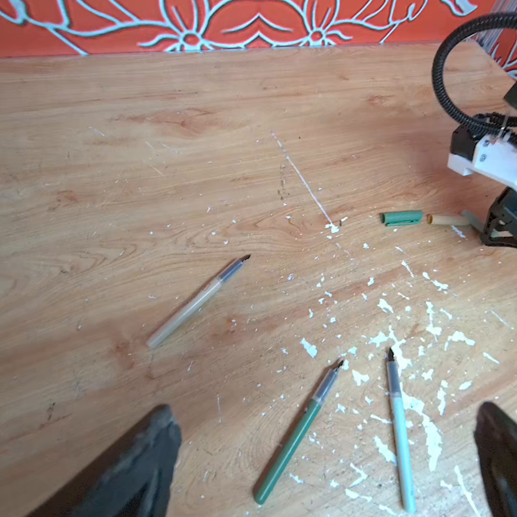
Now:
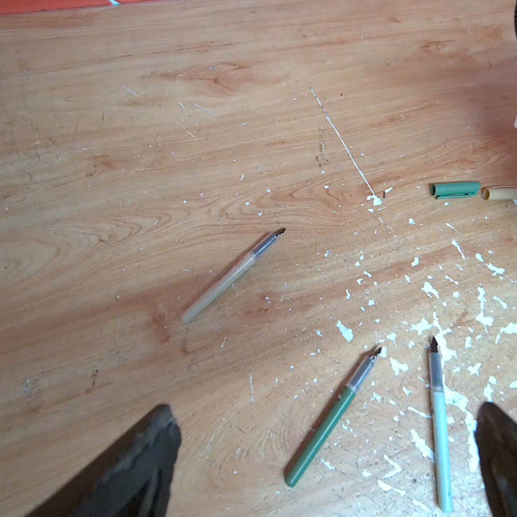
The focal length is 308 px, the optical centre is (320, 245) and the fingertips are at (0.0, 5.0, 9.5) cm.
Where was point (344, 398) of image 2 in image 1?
[310, 411]
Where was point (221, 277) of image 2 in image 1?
[187, 303]
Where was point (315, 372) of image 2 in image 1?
[282, 388]
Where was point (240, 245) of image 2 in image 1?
[206, 272]
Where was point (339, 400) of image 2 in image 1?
[306, 412]
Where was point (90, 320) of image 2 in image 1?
[48, 353]
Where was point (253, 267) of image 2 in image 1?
[219, 292]
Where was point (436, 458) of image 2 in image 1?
[398, 462]
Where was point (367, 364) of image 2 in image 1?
[331, 377]
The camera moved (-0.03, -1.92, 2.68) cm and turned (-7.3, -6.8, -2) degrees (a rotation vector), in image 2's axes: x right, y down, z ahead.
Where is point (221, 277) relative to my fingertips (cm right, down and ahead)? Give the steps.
In image 1: (187, 303)
Lens distortion: small, but non-square pixels can throw off triangulation
Depth by eye ≈ 28.2 cm
Right of the camera = (x - centre x) × depth / focal length = (221 - 320) × 28.2 / 308 = -9.1 cm
Down from the camera = (y - centre y) × depth / focal length = (277 - 245) × 28.2 / 308 = 2.9 cm
From the fingertips = (right, down, depth) - fingertips = (-9.1, 2.9, 28.2) - (0.0, 5.0, 9.5) = (-9.1, -2.1, 18.7) cm
Between the fingers? no
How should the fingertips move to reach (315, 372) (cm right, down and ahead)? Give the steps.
In image 1: (282, 388)
Lens distortion: small
With the camera's turn undone = (282, 388) rotated by (7.3, 6.8, 2) degrees = (316, 341)
Disparity in y = 341 - 372 = -31 px
Pixels from centre = 341 - 245 = 96 px
Depth = (focal length × move down - pixels from centre × move ahead) / disparity = (308 × (-1.92) - 96 × 2.68) / (-31) = (-591.36 - 257.28) / (-31) = -848.64 / (-31) = 27.4 cm
Right of the camera ≈ -0.4 cm
Down from the camera ≈ 10.6 cm
From the fingertips = (right, down, depth) - fingertips = (-0.4, 10.6, 27.4) - (0.0, 5.0, 9.5) = (-0.4, 5.6, 17.9) cm
Between the fingers? no
